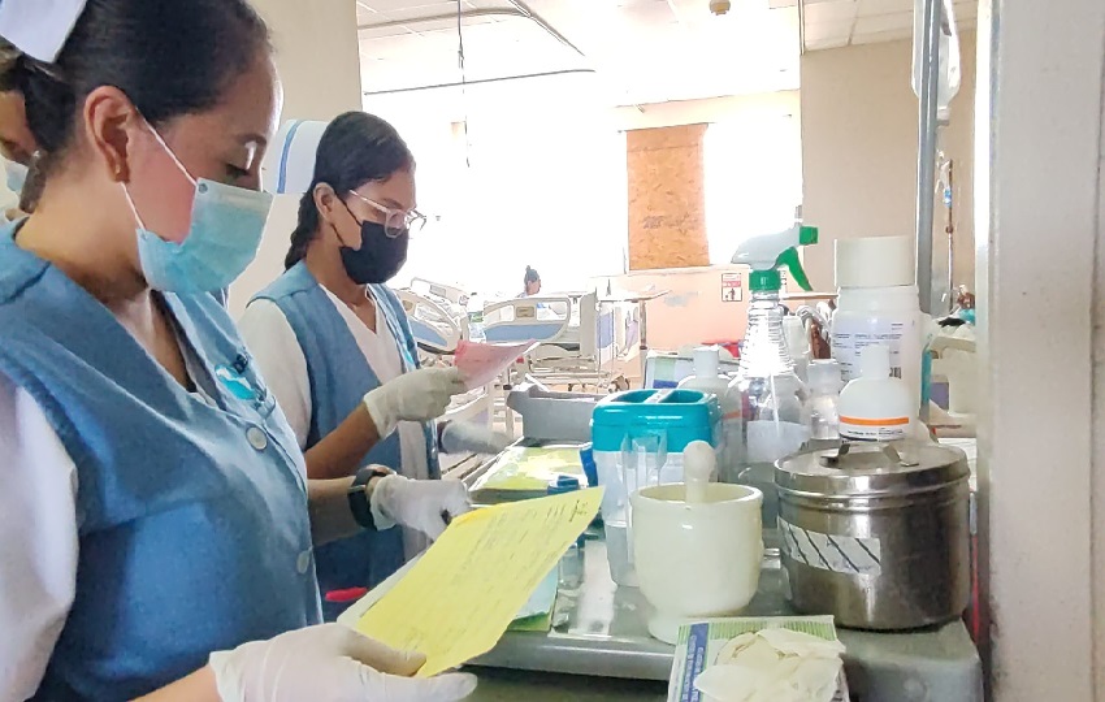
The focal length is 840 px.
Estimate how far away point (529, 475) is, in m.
1.217
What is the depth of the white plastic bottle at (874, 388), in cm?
73.8
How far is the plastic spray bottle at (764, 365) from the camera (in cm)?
94.8
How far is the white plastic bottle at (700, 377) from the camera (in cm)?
104.5
